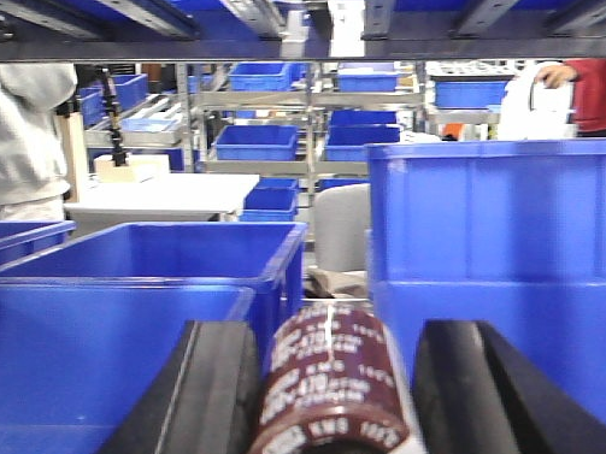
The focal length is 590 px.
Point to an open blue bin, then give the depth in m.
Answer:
(107, 293), 0.639 m

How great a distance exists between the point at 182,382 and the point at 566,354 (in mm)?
584

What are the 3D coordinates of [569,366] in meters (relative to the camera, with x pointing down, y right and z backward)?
(0.142, 0.269, -0.599)

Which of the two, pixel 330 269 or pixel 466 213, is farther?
pixel 330 269

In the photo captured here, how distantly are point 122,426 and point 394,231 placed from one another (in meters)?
0.535

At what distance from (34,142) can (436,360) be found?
160.3 cm

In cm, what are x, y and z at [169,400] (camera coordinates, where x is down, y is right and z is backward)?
(2.7, -2.1, -9.5)

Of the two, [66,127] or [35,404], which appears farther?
[66,127]

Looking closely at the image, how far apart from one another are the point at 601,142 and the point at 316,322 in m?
0.604

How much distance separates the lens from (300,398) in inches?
3.75

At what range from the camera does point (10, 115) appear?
148.5 centimetres

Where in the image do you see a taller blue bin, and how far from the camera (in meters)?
[528,210], 0.609 meters

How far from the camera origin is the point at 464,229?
62.2 centimetres

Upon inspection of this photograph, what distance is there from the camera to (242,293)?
626mm

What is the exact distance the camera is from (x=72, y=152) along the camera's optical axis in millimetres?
1839

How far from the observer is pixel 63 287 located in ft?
2.115

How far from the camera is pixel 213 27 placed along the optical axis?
95.7cm

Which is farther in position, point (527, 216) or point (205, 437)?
point (527, 216)

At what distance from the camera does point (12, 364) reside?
65.6cm
